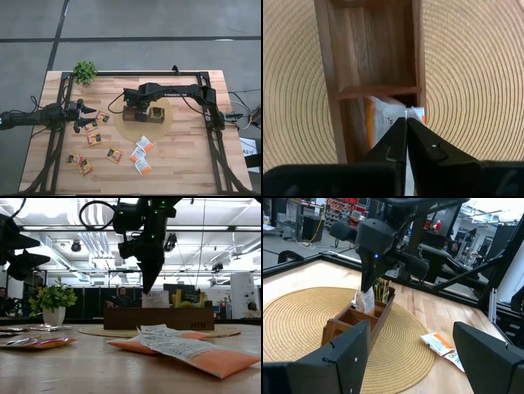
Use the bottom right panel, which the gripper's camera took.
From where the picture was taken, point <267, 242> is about 324.4 centimetres away.
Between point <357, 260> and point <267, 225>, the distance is 394.1 centimetres.
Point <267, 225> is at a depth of 366.6 centimetres.
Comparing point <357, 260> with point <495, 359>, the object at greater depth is point <357, 260>.
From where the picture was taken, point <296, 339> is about 31.4 centimetres away.
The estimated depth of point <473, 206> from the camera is 370.7 centimetres.
